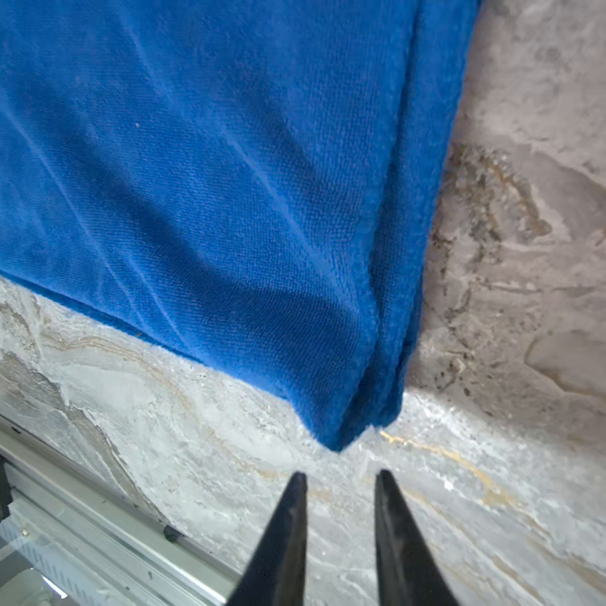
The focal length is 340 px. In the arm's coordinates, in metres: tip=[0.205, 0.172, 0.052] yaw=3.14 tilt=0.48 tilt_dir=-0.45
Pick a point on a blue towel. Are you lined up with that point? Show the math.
Blue towel: at (186, 160)
Where the gripper would land: (359, 453)
Error right in the picture ≈ -0.070 m
Error up in the picture ≈ 0.085 m
Picture right, in the arm's axes = (cos(yaw), sin(yaw)) = (cos(3.14), sin(3.14)) = (-1.000, 0.002)
Picture up, in the arm's axes = (-sin(yaw), cos(yaw)) = (-0.002, -1.000)
Move = error right × picture right + error up × picture up = -0.070 × (-1.000, 0.002) + 0.085 × (-0.002, -1.000) = (0.070, -0.085) m
New position = tip + move = (0.205, 0.172) + (0.070, -0.085) = (0.275, 0.087) m
Distance to move = √(0.070² + (-0.085)²) = 0.110 m
Lined up (within 0.02 m)? 0.110 ≥ 0.02, so no
